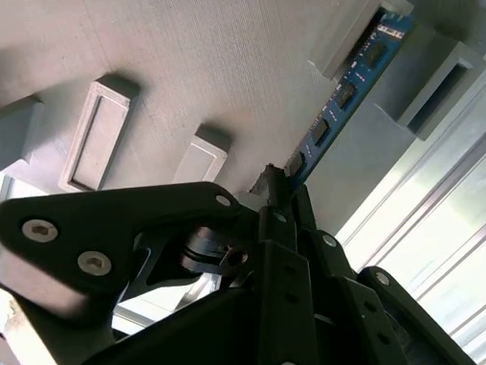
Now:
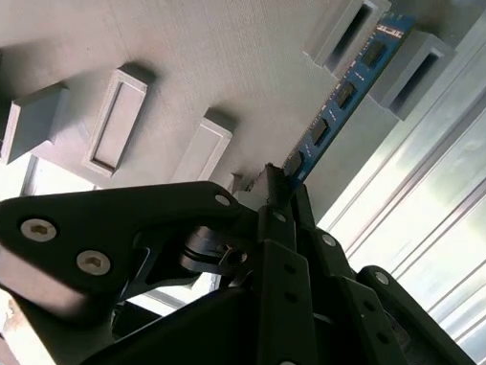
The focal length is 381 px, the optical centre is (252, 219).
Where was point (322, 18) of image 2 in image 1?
[331, 23]
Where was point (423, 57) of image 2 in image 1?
[450, 67]
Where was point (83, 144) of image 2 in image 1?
[61, 163]
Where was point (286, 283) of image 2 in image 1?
on the gripper
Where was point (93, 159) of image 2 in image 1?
[71, 181]
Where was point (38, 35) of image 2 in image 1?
[6, 42]
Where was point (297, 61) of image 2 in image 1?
[301, 72]
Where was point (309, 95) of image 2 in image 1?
[315, 109]
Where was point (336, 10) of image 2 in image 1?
[347, 13]
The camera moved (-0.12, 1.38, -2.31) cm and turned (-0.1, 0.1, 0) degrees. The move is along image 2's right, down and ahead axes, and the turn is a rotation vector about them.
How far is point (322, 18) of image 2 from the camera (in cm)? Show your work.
In image 1: (331, 23)
Lens distortion: small
With the camera's turn undone = (331, 23) rotated by (0.1, -0.1, 0) degrees = (330, 22)
Disparity in x = 330 - 322 = 8 px, too small to triangulate
Estimated depth: about 17.5 cm
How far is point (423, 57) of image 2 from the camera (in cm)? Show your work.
In image 1: (450, 67)
Lens distortion: small
With the camera's turn undone = (450, 67) rotated by (0.1, -0.1, 0) degrees = (449, 66)
Disparity in x = 449 - 423 = 26 px
Pixels from centre = 449 - 252 = 197 px
Depth = (focal length * move right - pixels from centre * move ahead) / disparity = (381 * (-0.12) - 197 * (-2.31)) / 26 = (-45.72 - (-455.07)) / 26 = 409.35 / 26 = 15.7 cm
